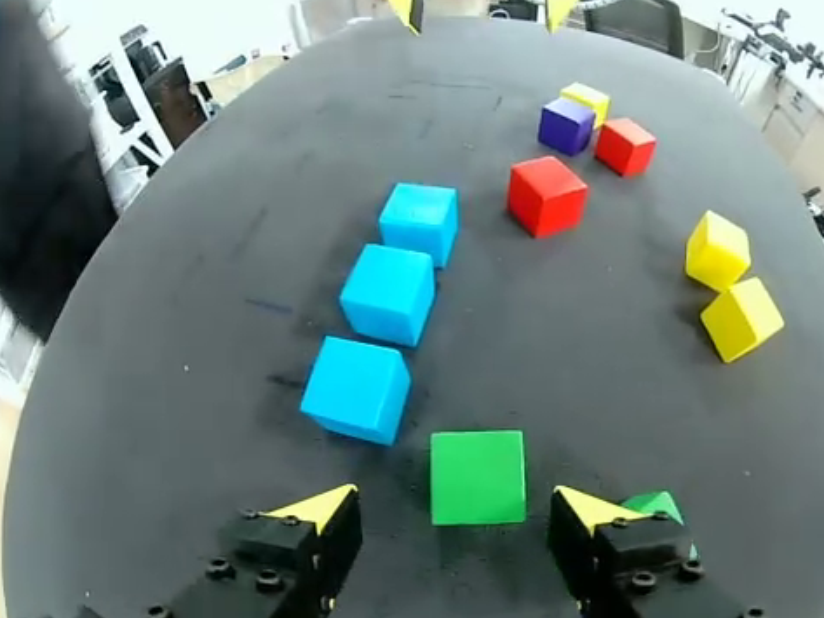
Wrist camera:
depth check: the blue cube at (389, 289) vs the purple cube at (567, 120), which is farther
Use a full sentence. Of the blue cube at (389, 289) and the purple cube at (567, 120), the camera is farther from the purple cube.
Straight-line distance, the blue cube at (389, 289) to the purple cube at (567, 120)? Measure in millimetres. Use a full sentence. The actual distance between the blue cube at (389, 289) and the purple cube at (567, 120) is close to 178 mm.
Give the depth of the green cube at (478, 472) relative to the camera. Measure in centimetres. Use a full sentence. In this image, the depth of the green cube at (478, 472) is roughly 11.3 cm.
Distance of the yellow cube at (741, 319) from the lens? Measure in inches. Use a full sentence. In camera coordinates, the yellow cube at (741, 319) has a depth of 5.4 in.
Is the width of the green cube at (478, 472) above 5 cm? No
